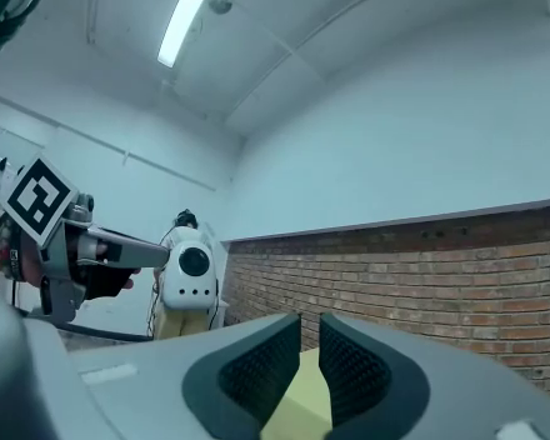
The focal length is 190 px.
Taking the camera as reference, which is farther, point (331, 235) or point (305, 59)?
point (305, 59)

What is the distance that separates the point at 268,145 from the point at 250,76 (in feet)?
2.89

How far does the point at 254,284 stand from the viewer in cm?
185.1

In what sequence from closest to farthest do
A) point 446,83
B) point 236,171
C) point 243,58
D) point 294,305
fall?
point 446,83 → point 294,305 → point 243,58 → point 236,171

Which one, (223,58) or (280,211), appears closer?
(280,211)

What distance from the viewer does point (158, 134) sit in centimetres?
225.8

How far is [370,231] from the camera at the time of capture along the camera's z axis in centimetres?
102.4

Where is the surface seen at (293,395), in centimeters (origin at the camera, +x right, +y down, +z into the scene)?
(3.0, 52.2, 43.9)

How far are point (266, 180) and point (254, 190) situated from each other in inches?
9.07

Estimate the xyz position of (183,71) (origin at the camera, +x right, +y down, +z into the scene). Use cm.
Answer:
(-124.5, -185.2, 200.1)

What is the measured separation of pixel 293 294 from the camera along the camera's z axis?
4.557 feet

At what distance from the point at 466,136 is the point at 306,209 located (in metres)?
1.06

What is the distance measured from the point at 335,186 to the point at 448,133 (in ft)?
2.39

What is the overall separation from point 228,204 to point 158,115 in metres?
1.57

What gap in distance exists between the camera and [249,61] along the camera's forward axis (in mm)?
1785

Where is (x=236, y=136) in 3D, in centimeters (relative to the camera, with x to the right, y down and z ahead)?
(-63.7, -131.9, 292.0)

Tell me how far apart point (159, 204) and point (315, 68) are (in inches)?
91.42

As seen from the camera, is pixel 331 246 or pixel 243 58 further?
pixel 243 58

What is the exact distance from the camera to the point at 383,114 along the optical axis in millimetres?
1003

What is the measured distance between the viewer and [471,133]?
1.781ft

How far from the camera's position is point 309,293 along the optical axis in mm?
1266

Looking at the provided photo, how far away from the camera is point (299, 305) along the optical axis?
130.2cm

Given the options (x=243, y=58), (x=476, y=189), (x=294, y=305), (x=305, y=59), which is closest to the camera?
(x=476, y=189)
